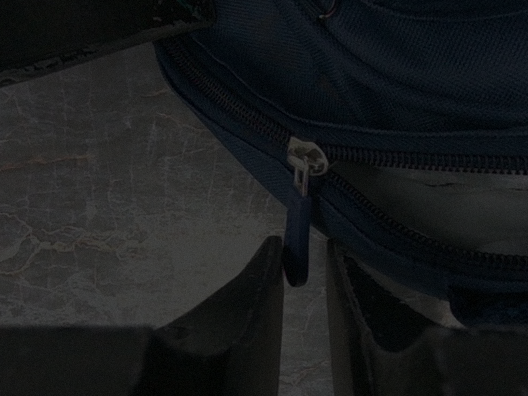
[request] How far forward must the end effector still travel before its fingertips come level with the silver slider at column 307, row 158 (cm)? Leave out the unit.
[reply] 1.5
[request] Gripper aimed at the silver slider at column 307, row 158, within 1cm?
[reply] no
